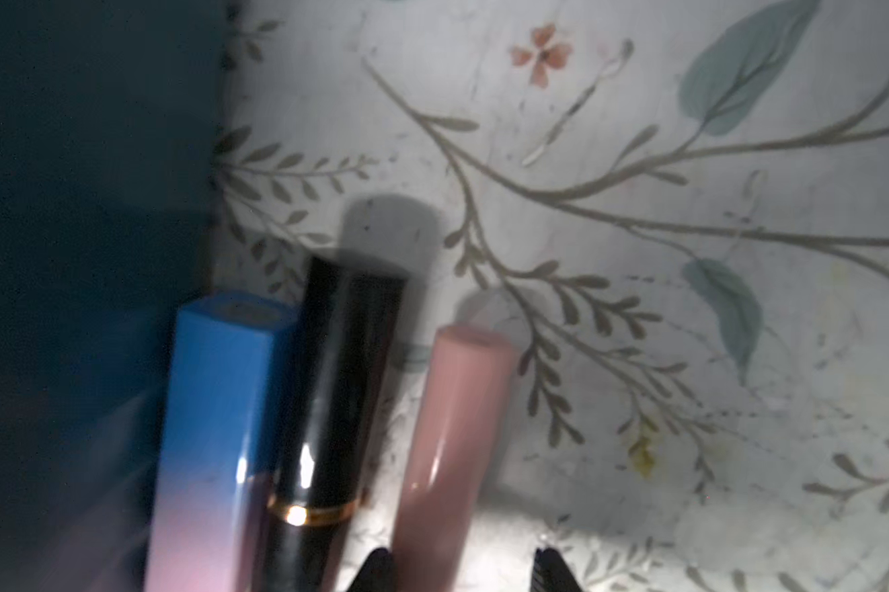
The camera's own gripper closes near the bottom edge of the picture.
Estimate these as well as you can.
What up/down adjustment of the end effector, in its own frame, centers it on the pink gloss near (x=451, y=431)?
2.9cm up
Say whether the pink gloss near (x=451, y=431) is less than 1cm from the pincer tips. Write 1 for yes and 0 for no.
0
